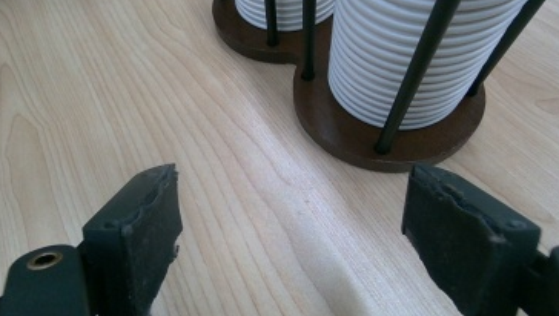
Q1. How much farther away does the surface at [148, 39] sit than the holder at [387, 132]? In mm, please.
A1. 91 mm

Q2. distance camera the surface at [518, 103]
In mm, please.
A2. 200 mm

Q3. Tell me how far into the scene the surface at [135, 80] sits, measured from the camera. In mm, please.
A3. 229 mm

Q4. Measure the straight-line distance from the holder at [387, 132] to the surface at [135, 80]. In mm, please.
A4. 171 mm

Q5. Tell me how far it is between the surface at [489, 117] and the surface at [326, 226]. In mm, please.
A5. 116 mm

